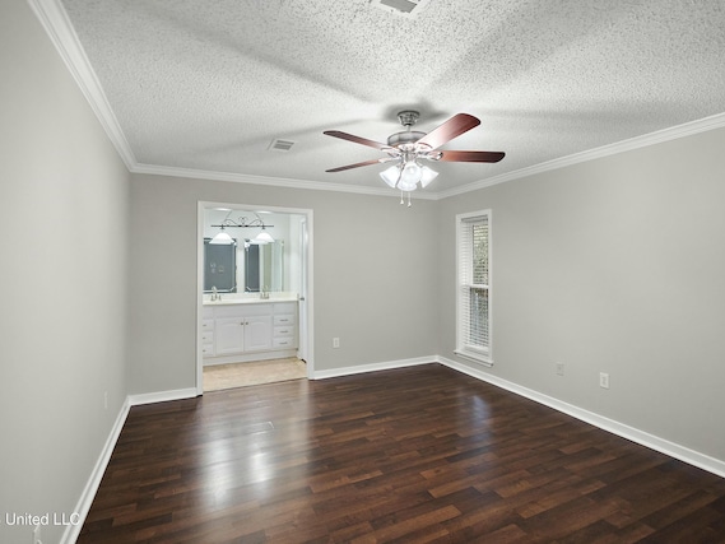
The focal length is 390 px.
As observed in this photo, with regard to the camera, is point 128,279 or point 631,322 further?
point 128,279

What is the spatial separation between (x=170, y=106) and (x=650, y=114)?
10.6 feet

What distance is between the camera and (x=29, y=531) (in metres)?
1.48

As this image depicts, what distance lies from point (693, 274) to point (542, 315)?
1.41 metres

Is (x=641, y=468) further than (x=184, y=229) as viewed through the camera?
No

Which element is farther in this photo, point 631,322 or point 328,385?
point 328,385

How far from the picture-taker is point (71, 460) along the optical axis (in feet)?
6.64

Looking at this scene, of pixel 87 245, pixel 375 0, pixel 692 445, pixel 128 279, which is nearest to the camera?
pixel 375 0

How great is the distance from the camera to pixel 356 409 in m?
3.84

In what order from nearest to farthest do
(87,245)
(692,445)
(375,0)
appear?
(375,0) → (87,245) → (692,445)

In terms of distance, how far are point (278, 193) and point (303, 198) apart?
315mm

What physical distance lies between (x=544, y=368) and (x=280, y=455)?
8.94ft

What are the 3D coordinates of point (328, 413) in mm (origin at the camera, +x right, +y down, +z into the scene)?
(-329, 1371, 3750)

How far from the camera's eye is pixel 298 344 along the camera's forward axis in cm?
600

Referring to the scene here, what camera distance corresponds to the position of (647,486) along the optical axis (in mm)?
2450

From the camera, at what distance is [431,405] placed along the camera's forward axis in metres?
3.90

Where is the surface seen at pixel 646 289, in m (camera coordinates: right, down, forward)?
(2.31, 0.15, 3.05)

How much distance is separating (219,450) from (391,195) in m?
3.64

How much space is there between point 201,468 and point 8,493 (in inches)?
62.3

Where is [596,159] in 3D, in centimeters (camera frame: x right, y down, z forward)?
(212, -101, 341)

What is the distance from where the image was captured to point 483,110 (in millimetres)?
2576

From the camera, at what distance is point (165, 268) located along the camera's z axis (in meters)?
4.19

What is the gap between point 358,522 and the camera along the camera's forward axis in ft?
7.02
